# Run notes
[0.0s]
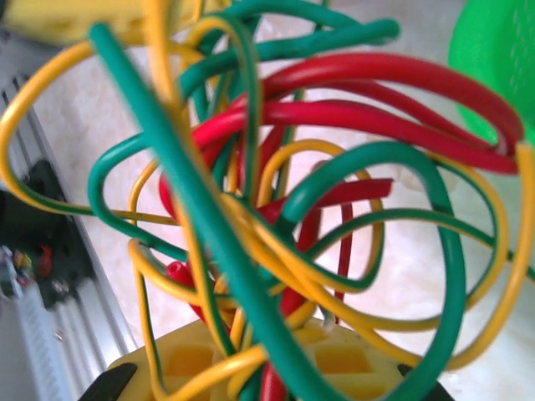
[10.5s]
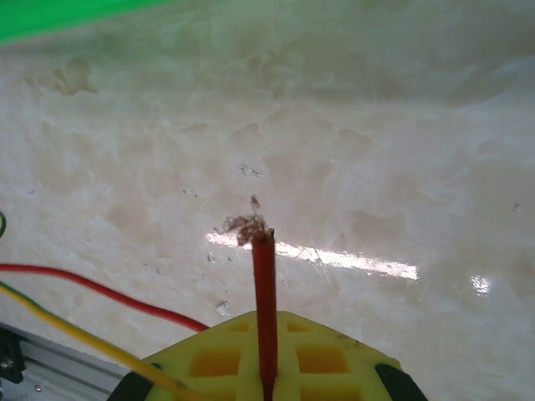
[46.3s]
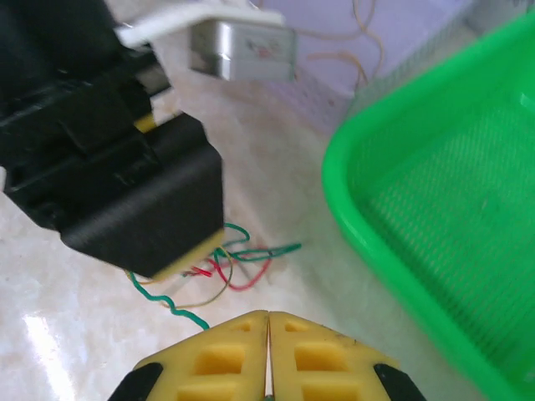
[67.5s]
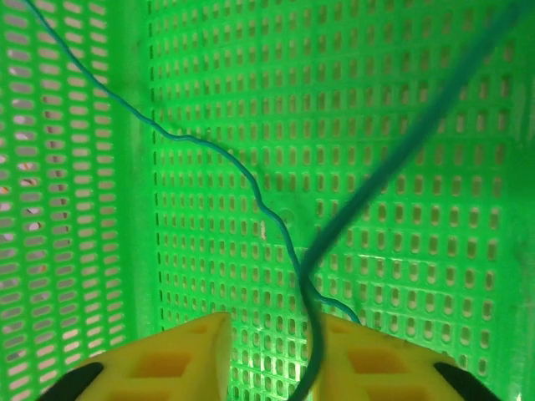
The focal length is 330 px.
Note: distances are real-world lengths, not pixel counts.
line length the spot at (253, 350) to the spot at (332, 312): 2.1 in
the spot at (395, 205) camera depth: 5.3 in
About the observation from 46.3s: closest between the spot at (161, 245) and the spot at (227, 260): the spot at (161, 245)
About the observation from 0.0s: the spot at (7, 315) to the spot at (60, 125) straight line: 9.8 in
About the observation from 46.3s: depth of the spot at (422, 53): 14.2 in
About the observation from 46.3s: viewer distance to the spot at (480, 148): 14.6 in
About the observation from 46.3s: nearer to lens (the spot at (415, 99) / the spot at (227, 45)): the spot at (227, 45)
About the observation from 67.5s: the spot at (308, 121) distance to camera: 5.8 in
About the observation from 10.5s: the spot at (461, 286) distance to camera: 7.5 in
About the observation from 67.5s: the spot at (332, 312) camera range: 5.9 in
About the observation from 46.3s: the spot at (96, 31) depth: 4.3 in
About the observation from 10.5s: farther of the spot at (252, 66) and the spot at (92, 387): the spot at (92, 387)
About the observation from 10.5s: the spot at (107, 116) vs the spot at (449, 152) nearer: the spot at (449, 152)
